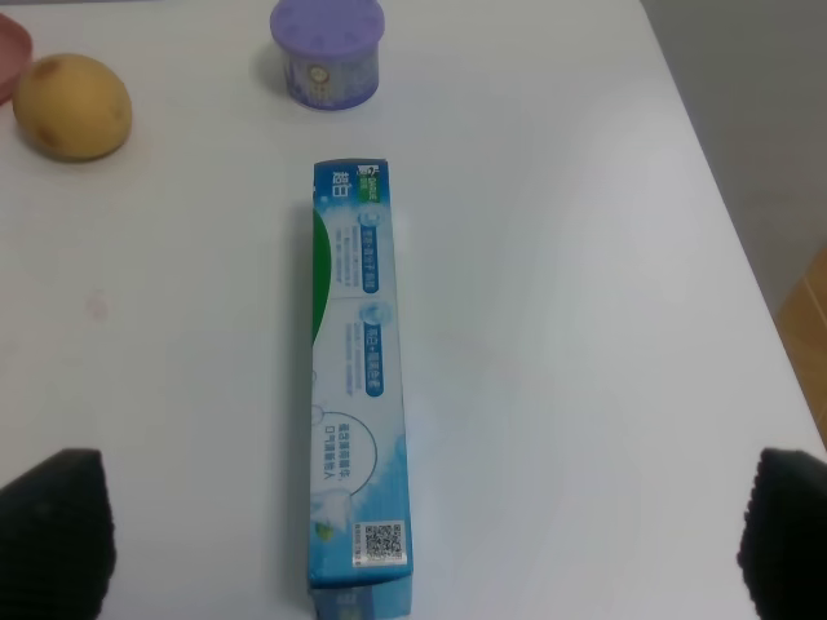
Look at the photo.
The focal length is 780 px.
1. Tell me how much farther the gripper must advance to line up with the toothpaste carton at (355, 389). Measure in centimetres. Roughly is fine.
Looks like 20 centimetres.
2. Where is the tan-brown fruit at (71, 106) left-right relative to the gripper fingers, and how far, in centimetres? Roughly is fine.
20 centimetres to the left, roughly.
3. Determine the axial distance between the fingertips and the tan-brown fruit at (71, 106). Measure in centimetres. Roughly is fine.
Close to 37 centimetres.
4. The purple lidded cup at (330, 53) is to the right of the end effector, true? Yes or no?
No.
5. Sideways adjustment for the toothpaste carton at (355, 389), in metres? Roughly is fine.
That's 0.03 metres to the left.
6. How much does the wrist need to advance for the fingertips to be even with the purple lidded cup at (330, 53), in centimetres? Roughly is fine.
Still 41 centimetres.
